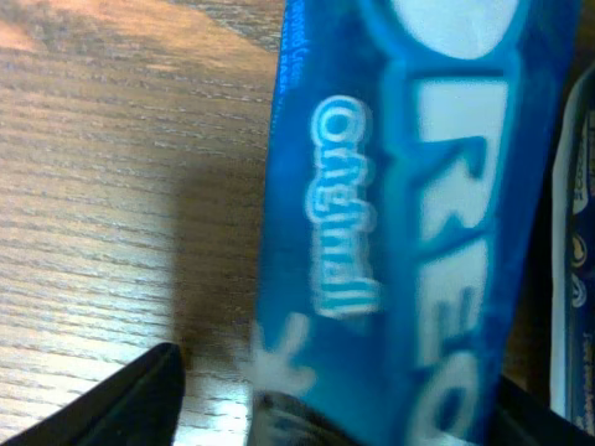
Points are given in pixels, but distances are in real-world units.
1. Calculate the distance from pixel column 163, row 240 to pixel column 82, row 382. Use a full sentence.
The straight-line distance between pixel column 163, row 240 and pixel column 82, row 382 is 43mm.
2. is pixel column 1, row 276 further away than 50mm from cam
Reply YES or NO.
YES
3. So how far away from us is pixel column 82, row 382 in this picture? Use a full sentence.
The distance from the camera to pixel column 82, row 382 is 103mm.
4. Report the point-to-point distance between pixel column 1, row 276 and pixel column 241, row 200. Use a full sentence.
The actual distance between pixel column 1, row 276 and pixel column 241, row 200 is close to 63mm.
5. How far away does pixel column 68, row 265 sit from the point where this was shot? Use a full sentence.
The depth at pixel column 68, row 265 is 99mm.
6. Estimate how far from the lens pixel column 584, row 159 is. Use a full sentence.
The camera is separated from pixel column 584, row 159 by 75mm.
